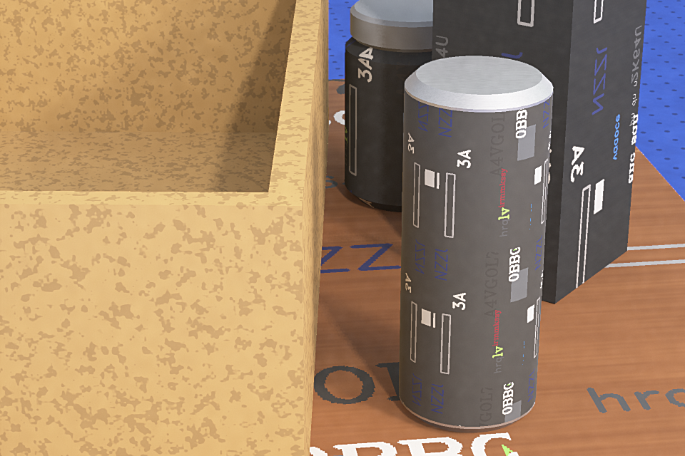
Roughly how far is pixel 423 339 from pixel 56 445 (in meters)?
0.14

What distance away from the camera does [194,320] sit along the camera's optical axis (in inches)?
20.33

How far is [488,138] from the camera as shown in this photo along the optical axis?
0.56 metres

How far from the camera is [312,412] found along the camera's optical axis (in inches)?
24.50

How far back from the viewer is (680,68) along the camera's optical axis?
3528 mm

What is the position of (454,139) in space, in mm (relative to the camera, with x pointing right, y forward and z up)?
(39, 560, 31)

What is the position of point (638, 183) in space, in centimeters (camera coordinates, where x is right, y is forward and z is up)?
(15.5, 84.3, 2.3)

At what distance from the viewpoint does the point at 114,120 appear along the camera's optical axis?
2.961 ft

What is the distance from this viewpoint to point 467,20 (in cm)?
68.8

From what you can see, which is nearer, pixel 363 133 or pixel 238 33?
pixel 363 133

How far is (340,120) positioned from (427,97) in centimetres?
37.2

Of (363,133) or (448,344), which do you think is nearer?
(448,344)

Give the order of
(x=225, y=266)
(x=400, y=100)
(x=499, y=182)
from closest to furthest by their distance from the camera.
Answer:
(x=225, y=266) → (x=499, y=182) → (x=400, y=100)

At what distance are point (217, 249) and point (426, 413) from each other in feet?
0.46

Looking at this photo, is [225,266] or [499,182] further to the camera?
[499,182]

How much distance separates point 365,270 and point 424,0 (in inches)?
5.82

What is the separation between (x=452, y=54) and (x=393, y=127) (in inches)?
3.61

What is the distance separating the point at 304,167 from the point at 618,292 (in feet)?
0.79

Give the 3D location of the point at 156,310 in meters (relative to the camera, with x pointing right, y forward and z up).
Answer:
(-0.059, 0.515, -0.026)

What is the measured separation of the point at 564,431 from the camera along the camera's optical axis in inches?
24.01

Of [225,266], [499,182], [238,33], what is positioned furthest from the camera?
[238,33]

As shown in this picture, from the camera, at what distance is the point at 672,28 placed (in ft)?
12.51

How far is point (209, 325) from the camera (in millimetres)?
517
